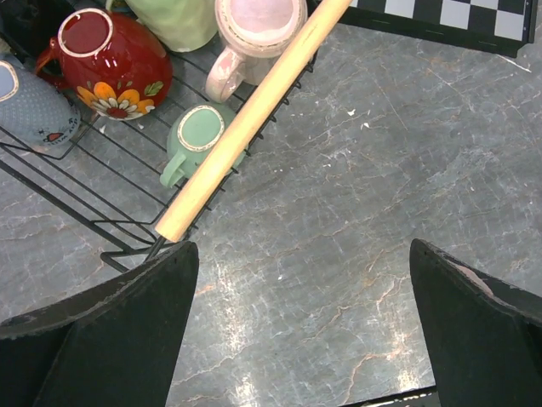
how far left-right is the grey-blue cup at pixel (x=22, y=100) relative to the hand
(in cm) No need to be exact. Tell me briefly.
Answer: 27 cm to the left.
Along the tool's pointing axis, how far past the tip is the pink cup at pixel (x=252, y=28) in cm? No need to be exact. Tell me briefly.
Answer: Close to 25 cm.
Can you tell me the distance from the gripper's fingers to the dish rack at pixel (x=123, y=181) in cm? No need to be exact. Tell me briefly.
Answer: Approximately 38 cm.
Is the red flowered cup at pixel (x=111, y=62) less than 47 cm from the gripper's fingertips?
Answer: yes
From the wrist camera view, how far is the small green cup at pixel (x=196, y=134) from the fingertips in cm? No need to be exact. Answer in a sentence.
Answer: It measures 26 cm.
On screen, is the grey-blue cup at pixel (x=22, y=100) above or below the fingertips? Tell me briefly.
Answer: The grey-blue cup at pixel (x=22, y=100) appears above the fingertips in the camera image.
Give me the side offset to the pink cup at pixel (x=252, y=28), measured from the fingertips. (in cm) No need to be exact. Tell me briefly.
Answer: Around 5 cm to the left.
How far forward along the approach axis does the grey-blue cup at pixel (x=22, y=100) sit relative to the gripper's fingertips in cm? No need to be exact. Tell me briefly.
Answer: 22 cm along the approach axis.
